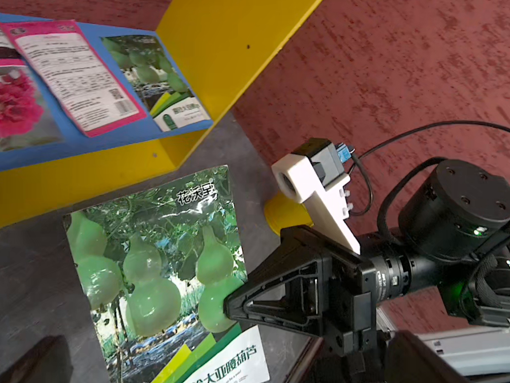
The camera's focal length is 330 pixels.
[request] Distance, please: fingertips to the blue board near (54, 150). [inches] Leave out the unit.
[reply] 12.8
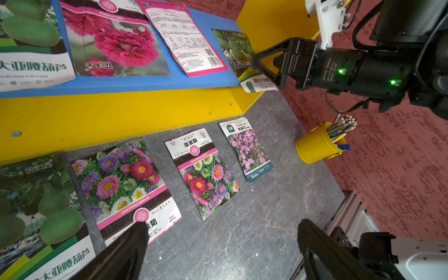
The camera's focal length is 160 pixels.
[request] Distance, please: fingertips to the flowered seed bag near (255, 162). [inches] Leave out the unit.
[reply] 13.7
